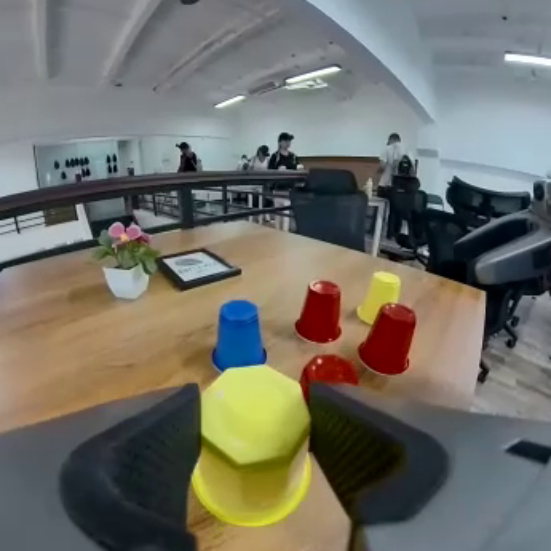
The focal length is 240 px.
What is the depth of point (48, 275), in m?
0.548
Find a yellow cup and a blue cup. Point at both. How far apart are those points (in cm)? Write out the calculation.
Yellow cup: pixel (385, 286), depth: about 36.5 cm
Blue cup: pixel (240, 340), depth: about 27.8 cm
Offset in the image plane: about 24.1 cm
Depth offset = 36.5 - 27.8 = 8.7 cm
Total distance = sqrt(offset in the image plane^2 + depth offset^2) = sqrt(24.1^2 + 8.7^2) = 25.6 cm
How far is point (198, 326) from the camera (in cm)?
38.3
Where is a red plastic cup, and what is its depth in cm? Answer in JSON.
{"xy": [329, 369], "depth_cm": 19.7}
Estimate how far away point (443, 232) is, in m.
0.860
